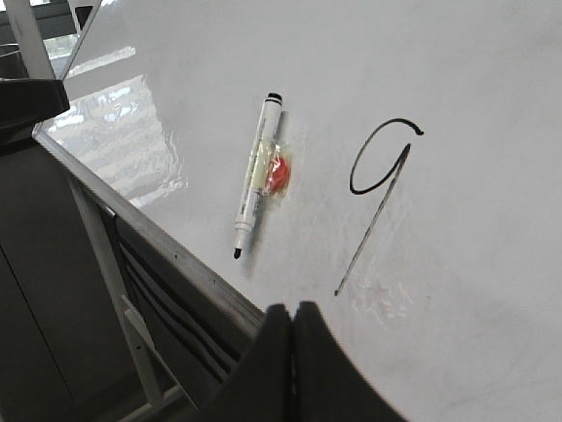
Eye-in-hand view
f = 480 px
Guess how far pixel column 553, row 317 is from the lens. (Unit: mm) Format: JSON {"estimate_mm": 234}
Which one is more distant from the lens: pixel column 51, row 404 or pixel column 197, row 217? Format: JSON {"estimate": "pixel column 51, row 404"}
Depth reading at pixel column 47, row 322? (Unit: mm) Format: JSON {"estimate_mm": 1128}
